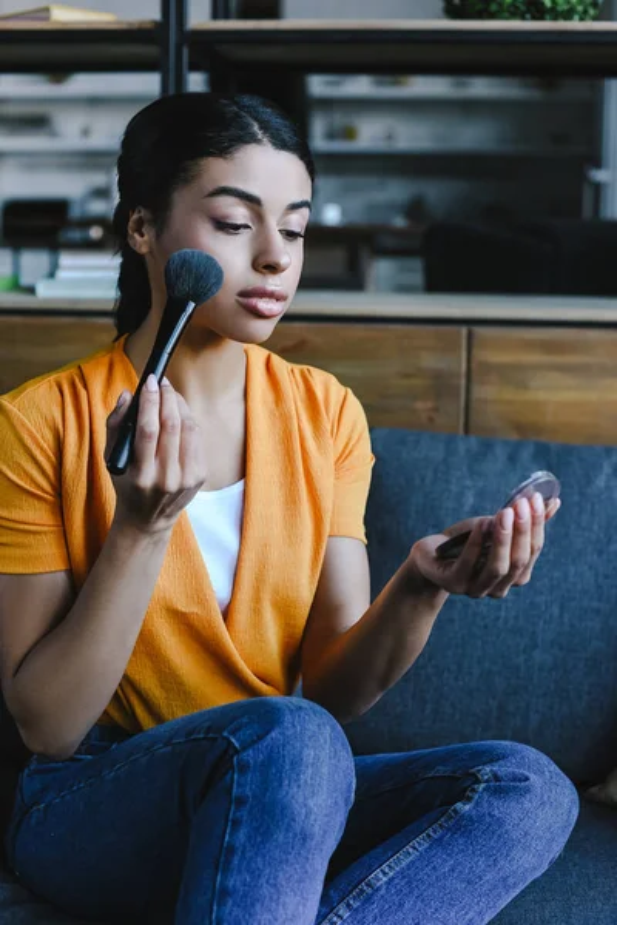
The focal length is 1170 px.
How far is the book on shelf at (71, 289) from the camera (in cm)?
171.9
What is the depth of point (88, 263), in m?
1.747
